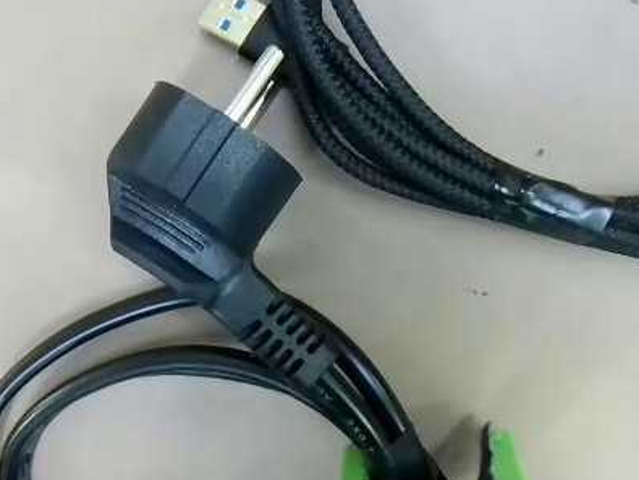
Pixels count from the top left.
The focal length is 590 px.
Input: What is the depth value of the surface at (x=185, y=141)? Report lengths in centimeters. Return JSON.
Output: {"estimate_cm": 10.8}
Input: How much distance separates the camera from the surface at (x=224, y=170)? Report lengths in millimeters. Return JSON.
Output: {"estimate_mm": 110}
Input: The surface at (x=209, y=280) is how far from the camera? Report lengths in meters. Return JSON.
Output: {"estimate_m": 0.115}
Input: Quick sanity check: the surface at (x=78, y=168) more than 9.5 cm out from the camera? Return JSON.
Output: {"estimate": true}
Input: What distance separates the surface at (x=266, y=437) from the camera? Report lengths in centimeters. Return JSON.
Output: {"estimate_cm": 16.2}
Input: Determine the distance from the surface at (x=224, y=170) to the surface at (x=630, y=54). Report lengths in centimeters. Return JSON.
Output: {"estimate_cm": 10.0}
